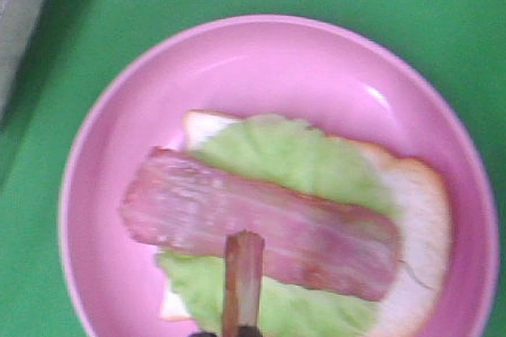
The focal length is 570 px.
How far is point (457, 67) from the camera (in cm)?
28.3
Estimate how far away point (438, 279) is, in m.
0.268
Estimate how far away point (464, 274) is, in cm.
26.6
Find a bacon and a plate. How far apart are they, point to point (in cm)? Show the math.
Bacon: at (182, 205), depth ≈ 27.6 cm
Plate: at (290, 66), depth ≈ 28.6 cm
Gap in the image plane ≈ 8.8 cm
Depth gap = 28.6 − 27.6 = 1.0 cm
Total distance = √(gap in the image plane² + depth gap²) = √(8.8² + 1.0²) = 8.9 cm
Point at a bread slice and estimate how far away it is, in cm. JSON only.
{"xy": [417, 186], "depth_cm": 26.7}
